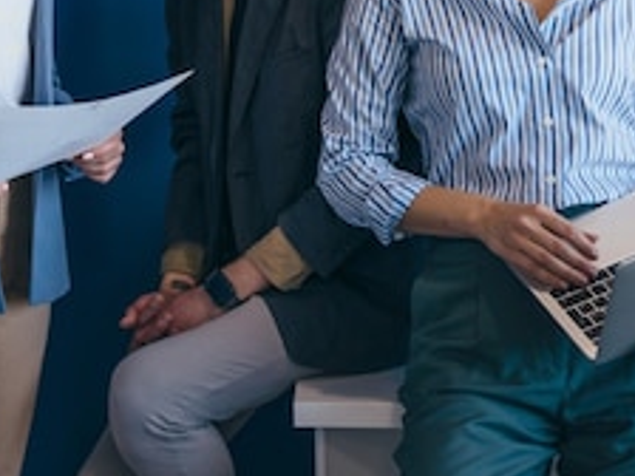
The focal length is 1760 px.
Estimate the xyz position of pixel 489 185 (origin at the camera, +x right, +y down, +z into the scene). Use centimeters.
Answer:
(22, -7, 226)

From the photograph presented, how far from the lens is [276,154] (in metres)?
2.55

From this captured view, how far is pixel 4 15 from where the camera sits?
251 cm

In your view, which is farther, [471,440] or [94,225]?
[94,225]

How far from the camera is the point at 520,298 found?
219 cm

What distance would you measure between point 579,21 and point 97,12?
3.21 feet

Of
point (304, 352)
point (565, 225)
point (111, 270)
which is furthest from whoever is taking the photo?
point (111, 270)

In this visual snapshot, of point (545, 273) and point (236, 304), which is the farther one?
point (236, 304)

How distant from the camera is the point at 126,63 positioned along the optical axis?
2937mm

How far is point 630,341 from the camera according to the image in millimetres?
2081

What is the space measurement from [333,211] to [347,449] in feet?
1.10

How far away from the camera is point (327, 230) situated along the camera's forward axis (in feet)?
8.20

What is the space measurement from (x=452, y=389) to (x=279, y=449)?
83 cm

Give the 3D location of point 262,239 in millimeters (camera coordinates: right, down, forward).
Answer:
(-80, 2, 2554)

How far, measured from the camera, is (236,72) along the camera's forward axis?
255 centimetres

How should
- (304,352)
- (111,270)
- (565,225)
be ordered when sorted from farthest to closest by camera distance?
(111,270)
(304,352)
(565,225)

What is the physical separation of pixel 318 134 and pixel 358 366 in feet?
1.13

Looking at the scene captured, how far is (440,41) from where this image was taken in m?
2.27

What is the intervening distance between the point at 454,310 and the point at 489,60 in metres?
0.32

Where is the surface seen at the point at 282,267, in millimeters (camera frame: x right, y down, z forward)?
(-51, 42, 2527)

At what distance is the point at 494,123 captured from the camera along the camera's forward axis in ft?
7.38

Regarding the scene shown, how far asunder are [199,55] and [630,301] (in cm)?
91

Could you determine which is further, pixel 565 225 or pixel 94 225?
pixel 94 225
